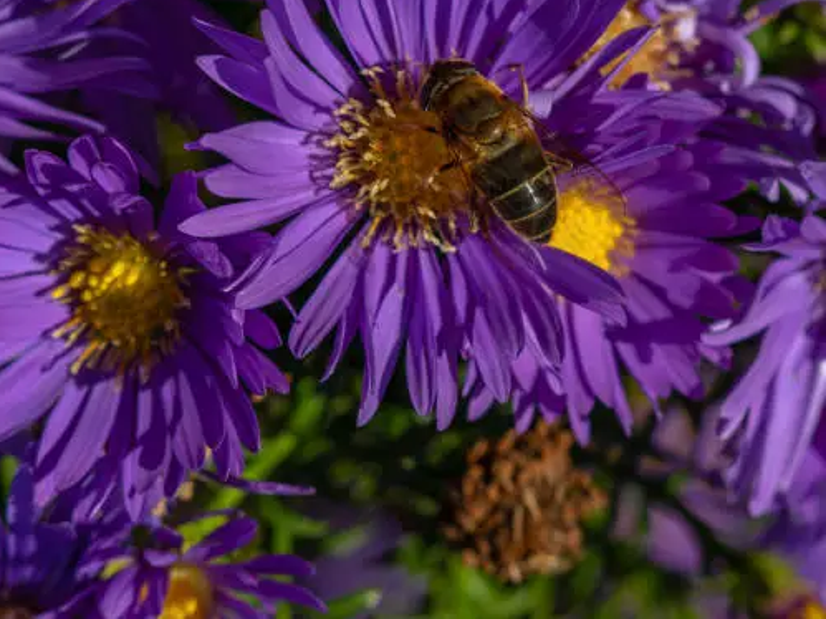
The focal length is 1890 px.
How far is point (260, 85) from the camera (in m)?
0.12
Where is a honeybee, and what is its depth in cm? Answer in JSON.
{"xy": [494, 146], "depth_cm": 11.9}
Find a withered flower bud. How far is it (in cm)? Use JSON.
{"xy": [522, 505], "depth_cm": 13.2}
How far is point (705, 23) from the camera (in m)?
0.13
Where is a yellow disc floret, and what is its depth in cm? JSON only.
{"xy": [399, 167], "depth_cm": 12.7}
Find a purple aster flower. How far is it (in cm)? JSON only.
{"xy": [401, 153], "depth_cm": 12.6}
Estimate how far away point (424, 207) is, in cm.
12.6
